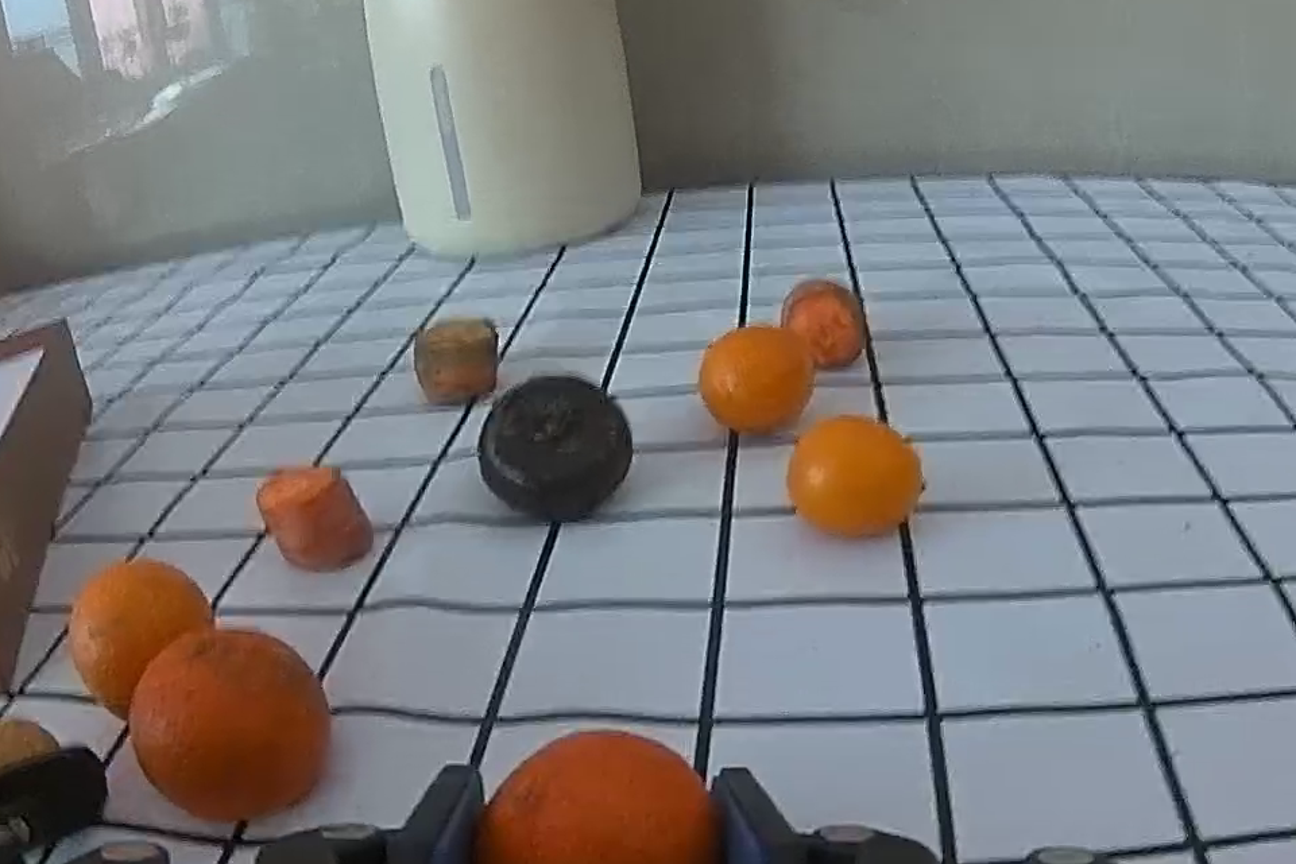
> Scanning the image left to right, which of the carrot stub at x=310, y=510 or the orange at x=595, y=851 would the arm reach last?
The orange
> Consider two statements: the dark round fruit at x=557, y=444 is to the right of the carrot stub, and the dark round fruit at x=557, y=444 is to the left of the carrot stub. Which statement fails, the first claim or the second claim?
The second claim
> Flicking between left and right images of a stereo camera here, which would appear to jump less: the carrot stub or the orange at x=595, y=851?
The carrot stub
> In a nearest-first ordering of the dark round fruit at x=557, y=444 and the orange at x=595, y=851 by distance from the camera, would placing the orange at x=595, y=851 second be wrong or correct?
Wrong
